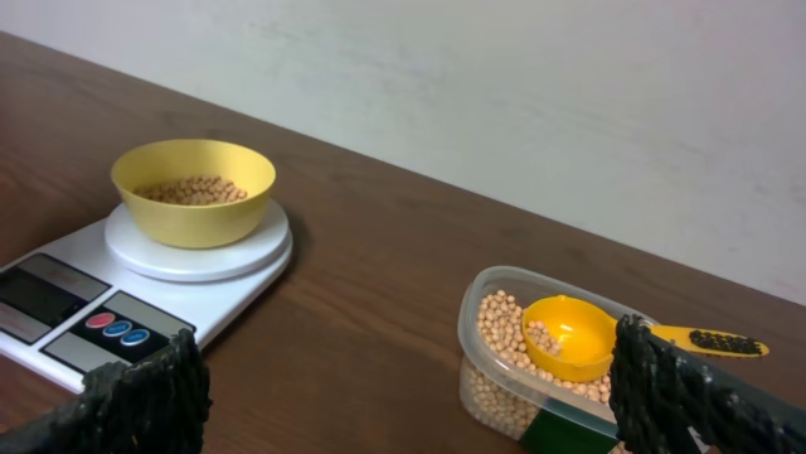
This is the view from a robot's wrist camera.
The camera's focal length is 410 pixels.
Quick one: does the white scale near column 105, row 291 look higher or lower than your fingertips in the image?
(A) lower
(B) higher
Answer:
B
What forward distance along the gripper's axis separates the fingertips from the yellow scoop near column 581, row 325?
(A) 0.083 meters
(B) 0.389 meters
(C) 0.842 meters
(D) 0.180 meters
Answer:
D
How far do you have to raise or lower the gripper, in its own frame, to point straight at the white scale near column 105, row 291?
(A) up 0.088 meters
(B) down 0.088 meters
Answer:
B
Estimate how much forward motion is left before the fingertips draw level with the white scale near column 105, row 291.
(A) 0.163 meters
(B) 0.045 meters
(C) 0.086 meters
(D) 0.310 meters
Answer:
A
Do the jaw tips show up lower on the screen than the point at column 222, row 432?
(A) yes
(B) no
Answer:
B
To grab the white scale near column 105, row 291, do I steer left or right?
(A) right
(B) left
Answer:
B
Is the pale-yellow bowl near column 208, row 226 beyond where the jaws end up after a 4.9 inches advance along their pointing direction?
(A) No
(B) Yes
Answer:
B
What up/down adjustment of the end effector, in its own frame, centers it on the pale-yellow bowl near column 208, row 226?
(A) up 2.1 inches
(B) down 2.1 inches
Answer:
B
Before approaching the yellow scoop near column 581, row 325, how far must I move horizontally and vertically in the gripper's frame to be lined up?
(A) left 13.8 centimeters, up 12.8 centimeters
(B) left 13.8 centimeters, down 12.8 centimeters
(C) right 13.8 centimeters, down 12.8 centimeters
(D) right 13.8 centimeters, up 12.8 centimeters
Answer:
C
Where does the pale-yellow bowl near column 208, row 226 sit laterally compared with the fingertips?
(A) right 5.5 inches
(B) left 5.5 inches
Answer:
B
